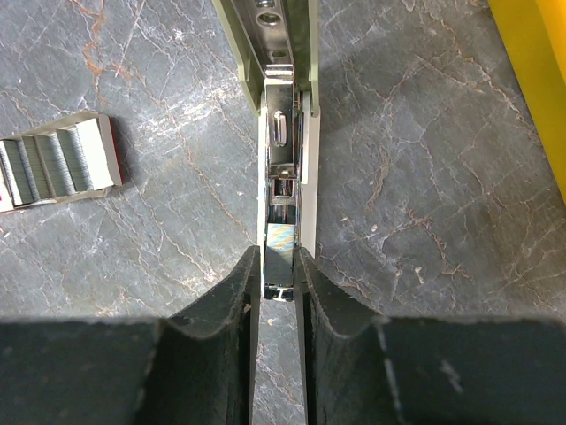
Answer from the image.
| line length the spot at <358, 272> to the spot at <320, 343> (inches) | 4.9 |
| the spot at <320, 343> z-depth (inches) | 2.5 |
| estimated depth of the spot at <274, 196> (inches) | 6.0 |
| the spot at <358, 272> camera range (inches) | 7.2 |
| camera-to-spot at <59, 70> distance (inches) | 7.3 |
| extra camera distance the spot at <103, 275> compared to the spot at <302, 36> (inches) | 3.7 |
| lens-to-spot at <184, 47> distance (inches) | 6.9 |
